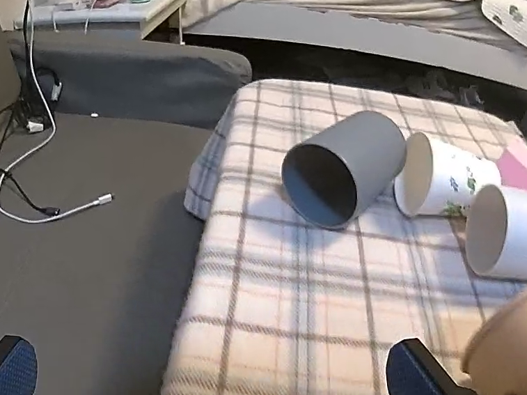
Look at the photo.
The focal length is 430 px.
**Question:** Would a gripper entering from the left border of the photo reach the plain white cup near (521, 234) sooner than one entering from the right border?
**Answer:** No.

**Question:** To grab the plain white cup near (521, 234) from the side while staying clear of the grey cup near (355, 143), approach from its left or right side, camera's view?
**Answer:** Right.

